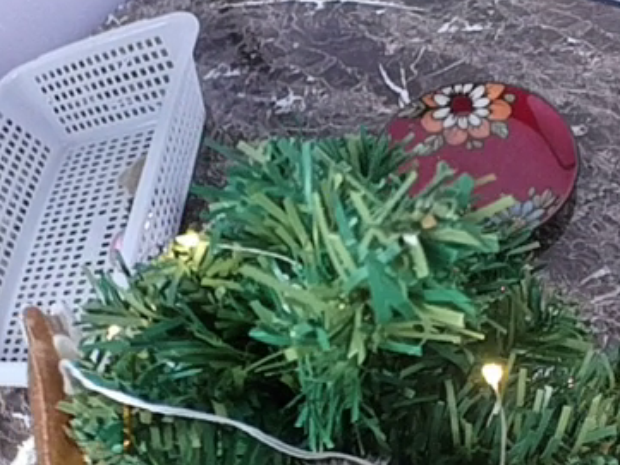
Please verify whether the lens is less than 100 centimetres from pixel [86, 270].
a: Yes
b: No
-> a
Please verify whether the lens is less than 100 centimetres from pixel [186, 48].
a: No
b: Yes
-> b
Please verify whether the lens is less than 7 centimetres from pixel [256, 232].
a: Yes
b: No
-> b
